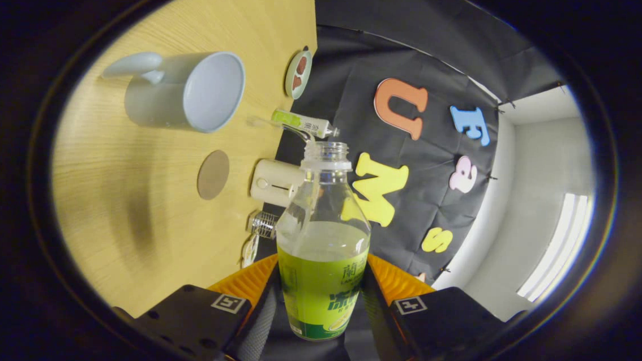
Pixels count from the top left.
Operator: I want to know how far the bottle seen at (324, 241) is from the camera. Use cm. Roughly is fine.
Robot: 9 centimetres.
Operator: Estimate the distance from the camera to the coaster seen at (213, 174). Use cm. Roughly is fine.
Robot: 34 centimetres.
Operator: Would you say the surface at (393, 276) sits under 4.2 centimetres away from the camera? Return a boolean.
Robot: False
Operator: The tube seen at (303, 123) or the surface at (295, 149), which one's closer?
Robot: The tube seen at (303, 123).
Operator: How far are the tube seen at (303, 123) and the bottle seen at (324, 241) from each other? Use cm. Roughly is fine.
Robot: 47 centimetres.
